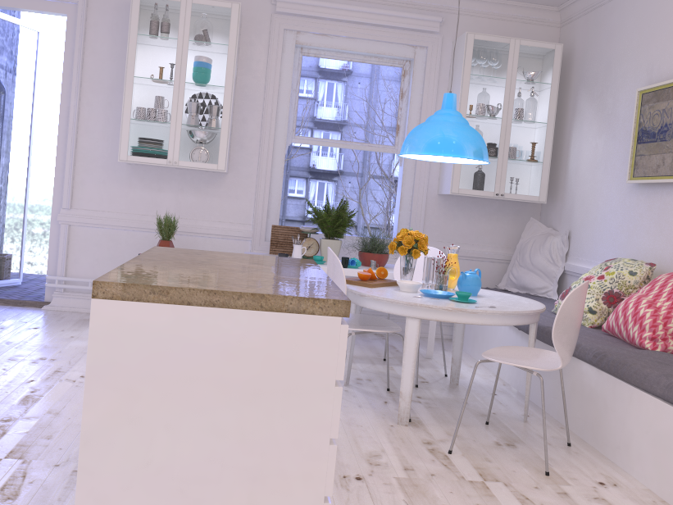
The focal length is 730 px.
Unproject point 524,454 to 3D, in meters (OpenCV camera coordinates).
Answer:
(0.88, 0.94, 3.42)

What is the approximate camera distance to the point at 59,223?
591 cm

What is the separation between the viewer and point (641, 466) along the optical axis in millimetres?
3192

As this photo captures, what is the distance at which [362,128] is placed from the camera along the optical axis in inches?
247

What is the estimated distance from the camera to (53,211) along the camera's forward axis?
595cm

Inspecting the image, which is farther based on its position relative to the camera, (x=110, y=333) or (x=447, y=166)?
(x=447, y=166)

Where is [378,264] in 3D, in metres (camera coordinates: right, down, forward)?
(0.32, 0.09, 5.51)

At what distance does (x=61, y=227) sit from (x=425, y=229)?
3.03 meters

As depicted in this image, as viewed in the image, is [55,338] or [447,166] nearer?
[55,338]

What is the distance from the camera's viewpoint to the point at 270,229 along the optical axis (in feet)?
20.2

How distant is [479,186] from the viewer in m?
5.89

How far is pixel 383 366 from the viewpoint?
498 cm

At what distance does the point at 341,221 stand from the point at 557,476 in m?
2.84

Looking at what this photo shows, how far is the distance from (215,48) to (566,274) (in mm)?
3267

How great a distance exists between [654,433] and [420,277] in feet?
7.02

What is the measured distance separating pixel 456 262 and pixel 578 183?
6.27ft

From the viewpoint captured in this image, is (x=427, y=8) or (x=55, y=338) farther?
(x=427, y=8)

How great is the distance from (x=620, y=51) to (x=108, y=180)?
4071mm

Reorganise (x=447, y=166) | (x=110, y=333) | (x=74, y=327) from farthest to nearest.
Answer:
1. (x=447, y=166)
2. (x=74, y=327)
3. (x=110, y=333)

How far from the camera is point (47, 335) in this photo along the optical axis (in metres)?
4.96

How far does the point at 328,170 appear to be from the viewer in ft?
31.1

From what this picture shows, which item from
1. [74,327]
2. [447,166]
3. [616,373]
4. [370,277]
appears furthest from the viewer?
[447,166]

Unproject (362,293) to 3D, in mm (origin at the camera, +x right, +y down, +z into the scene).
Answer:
(138, 216, 3815)
